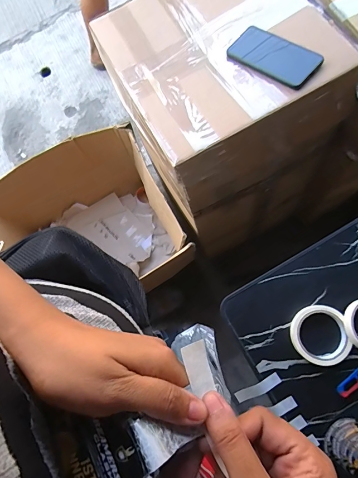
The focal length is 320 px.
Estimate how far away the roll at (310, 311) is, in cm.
55.2
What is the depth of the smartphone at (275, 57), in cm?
58.6
